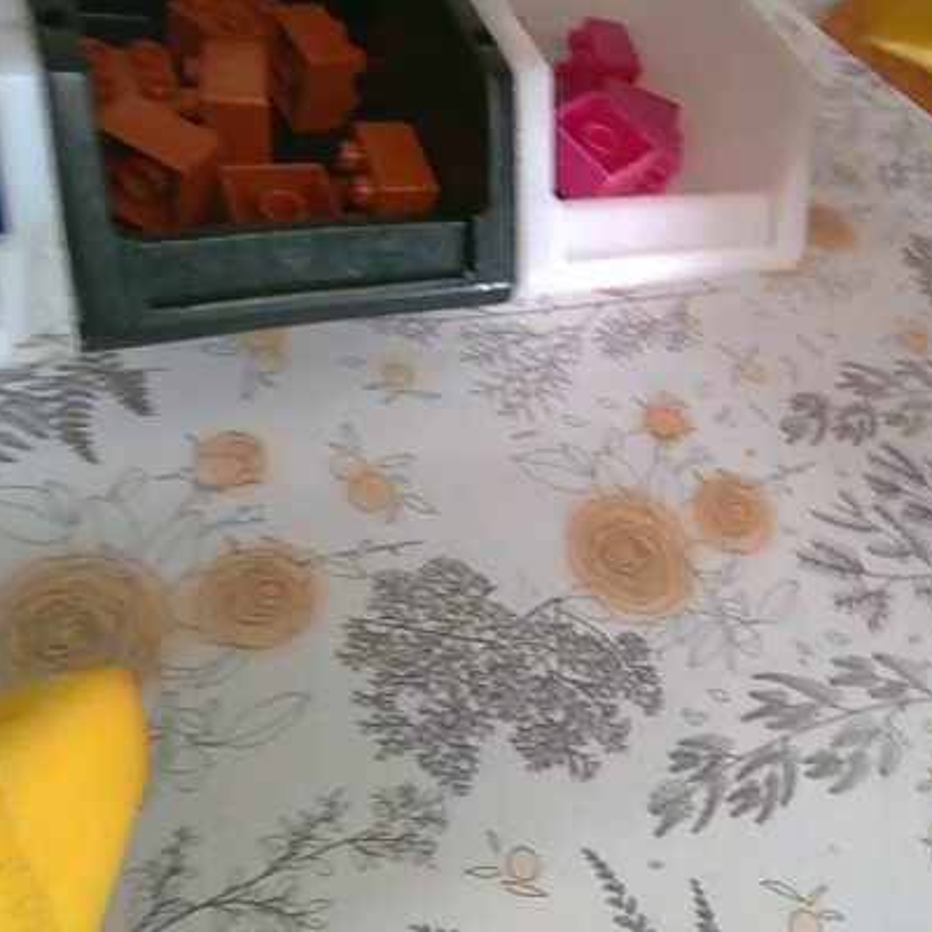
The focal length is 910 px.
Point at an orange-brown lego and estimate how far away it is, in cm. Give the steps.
Location: (316, 61)
Opposite edges: (315, 130), (323, 8)
Size in the image = √((323 − 315)² + (130 − 8)²) = 122 px
Actual size ≈ 4.2 cm
Depth = focal length × actual size / size in the image = 910 × 4.2 / 122 = 31.3 cm
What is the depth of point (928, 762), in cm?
26.1
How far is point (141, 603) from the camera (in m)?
0.216
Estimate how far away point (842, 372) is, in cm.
35.3
